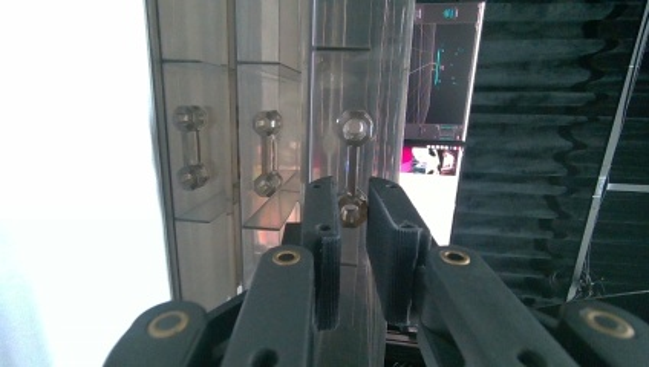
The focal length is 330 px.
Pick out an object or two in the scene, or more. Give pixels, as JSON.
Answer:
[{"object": "clear dumbbell-shaped drawer handle", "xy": [352, 172]}]

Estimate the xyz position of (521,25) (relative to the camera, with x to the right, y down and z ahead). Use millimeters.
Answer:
(1104, -886, 1847)

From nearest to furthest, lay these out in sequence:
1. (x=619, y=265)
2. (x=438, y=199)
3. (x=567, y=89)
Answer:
(x=438, y=199) → (x=567, y=89) → (x=619, y=265)

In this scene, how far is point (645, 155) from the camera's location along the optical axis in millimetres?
1913

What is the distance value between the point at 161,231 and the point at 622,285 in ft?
9.490

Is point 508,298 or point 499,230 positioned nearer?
point 508,298

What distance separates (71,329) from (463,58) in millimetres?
1742

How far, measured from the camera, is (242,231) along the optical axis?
14.4cm

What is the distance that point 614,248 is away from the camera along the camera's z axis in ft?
6.825

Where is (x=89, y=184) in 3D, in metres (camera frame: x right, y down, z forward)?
(-0.080, 0.000, 0.112)

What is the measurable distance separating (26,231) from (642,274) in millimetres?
2958

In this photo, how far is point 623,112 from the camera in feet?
6.127

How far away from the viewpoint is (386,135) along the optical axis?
11.6 centimetres

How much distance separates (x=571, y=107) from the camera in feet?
6.280

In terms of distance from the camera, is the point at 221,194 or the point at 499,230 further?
the point at 499,230

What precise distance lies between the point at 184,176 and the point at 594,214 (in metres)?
2.577

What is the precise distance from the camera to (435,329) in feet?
0.223

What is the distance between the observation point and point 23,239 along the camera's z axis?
92 mm
